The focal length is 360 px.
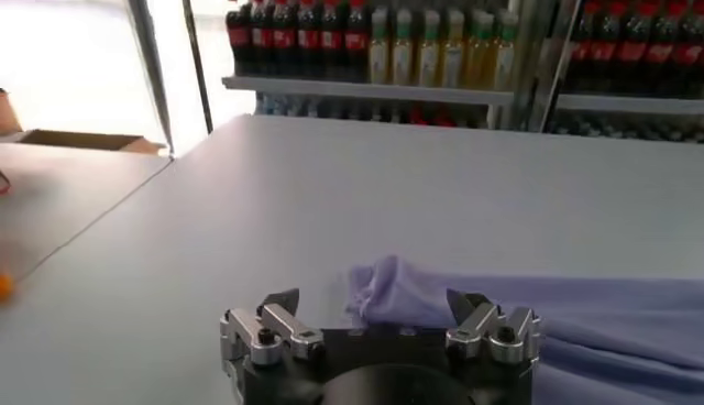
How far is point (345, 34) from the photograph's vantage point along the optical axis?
1047 millimetres

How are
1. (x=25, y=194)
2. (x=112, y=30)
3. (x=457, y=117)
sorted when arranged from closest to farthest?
1. (x=25, y=194)
2. (x=457, y=117)
3. (x=112, y=30)

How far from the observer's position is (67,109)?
1986 mm

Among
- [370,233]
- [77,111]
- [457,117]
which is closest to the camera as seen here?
[370,233]

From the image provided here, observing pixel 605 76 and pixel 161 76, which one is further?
pixel 161 76

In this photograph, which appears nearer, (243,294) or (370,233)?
(243,294)

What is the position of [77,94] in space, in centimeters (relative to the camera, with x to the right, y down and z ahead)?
(-147.3, -61.3, 192.8)

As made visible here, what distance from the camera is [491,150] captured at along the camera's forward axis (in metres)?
0.54

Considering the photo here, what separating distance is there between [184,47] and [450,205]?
5.784 feet

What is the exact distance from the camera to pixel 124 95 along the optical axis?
189.7cm

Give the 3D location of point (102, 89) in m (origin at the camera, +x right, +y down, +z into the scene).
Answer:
(-1.315, -0.626, 1.897)

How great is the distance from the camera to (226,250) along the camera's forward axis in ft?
1.12

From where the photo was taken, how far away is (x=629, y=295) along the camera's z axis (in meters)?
0.29

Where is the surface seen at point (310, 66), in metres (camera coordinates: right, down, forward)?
(-0.127, -0.433, 1.107)

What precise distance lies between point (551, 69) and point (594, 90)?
243mm

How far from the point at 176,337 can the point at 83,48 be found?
2149 mm

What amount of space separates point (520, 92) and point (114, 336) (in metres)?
1.08

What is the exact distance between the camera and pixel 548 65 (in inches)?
36.25

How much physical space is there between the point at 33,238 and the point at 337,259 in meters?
0.30

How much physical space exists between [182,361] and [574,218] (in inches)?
15.82

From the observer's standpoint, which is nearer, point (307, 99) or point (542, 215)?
point (542, 215)

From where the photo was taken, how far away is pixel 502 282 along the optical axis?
12.06 inches

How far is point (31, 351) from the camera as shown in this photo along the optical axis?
0.25m
